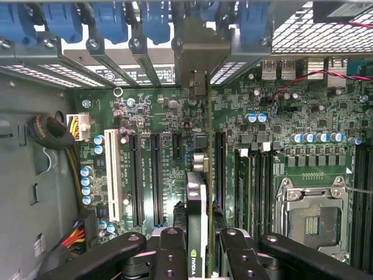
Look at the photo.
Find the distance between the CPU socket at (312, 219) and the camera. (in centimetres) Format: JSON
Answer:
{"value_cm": 23.3}
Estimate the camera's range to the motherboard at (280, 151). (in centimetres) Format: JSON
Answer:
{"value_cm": 22.7}
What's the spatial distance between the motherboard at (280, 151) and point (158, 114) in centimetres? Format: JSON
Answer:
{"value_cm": 12.5}
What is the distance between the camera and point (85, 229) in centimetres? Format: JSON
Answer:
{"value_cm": 20.3}
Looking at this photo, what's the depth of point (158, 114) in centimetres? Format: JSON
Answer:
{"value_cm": 21.9}
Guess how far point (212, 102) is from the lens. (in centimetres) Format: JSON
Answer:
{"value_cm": 22.0}
